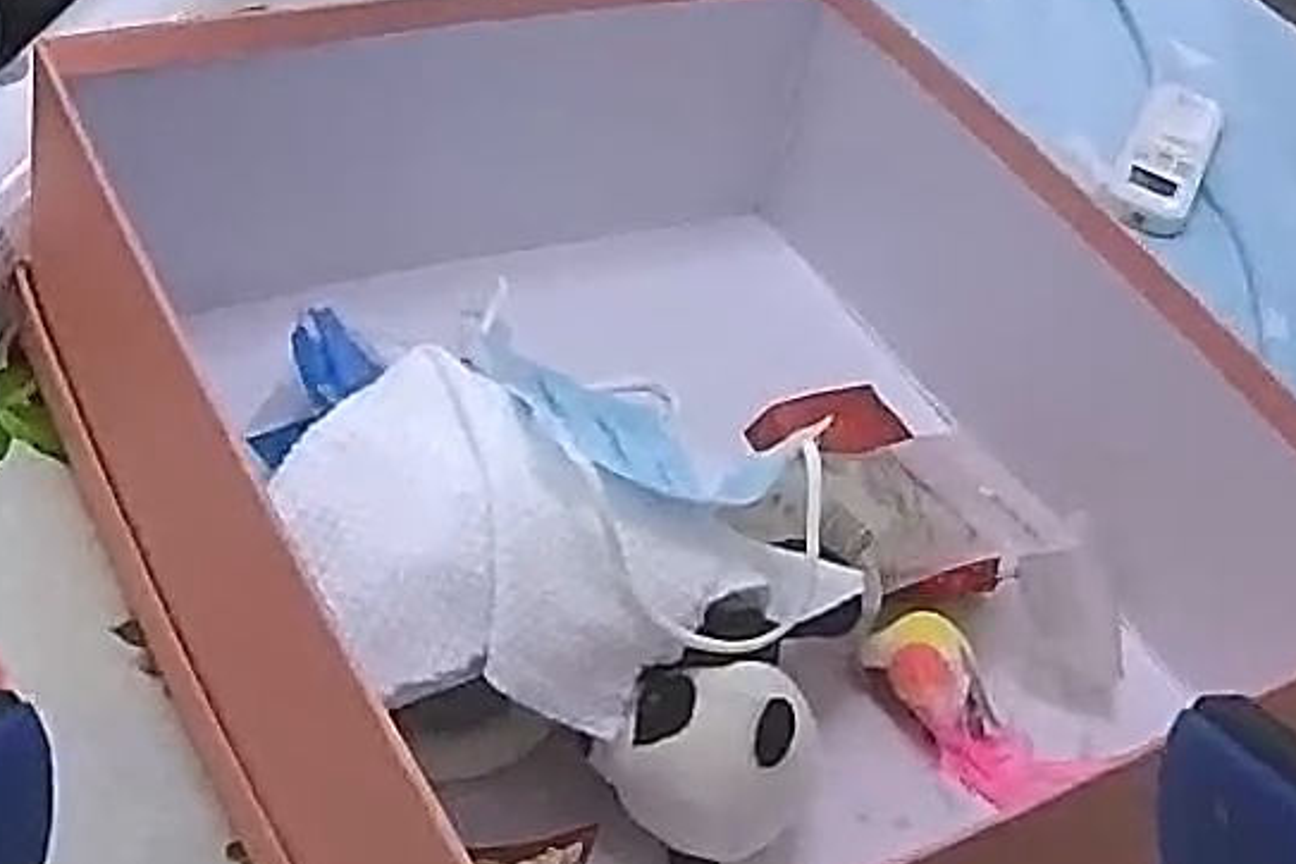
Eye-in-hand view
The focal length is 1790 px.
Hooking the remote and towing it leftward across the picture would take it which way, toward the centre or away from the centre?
toward the centre
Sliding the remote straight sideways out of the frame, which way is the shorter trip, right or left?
right
